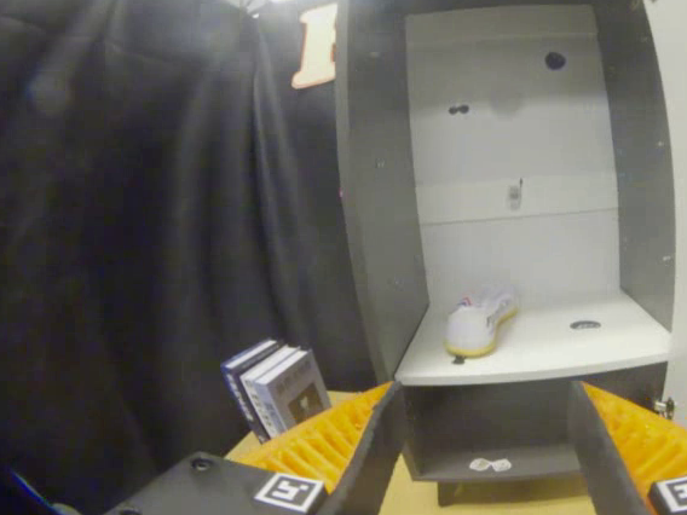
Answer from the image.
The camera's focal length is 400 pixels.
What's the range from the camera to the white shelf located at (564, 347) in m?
0.417
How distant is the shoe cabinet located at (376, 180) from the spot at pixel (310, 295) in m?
0.634
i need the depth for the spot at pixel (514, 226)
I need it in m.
0.619
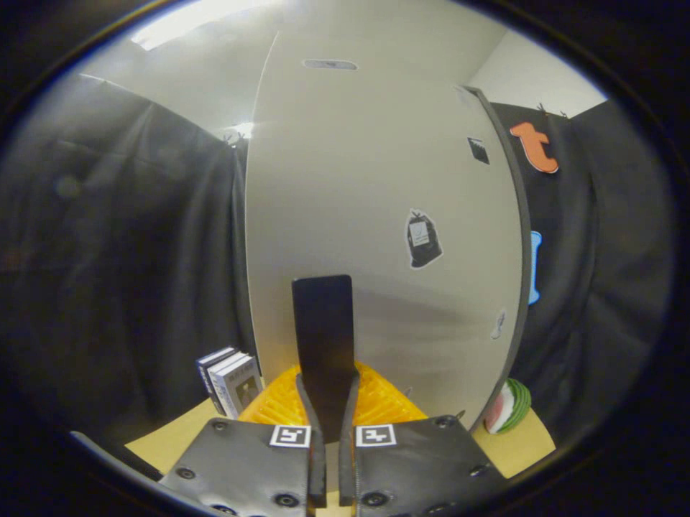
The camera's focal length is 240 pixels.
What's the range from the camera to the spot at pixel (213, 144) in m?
0.840
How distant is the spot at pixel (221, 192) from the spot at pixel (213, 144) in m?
0.279
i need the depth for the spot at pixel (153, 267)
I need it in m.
0.581
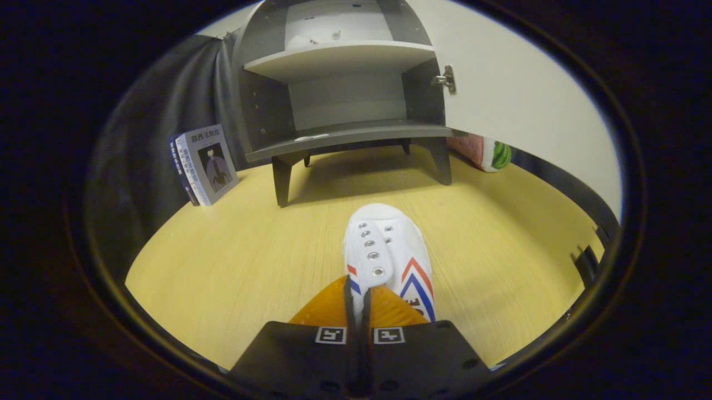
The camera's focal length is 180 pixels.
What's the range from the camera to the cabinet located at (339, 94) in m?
0.429
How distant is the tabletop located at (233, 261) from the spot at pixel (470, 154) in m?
0.611
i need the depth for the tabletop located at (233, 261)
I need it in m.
0.226
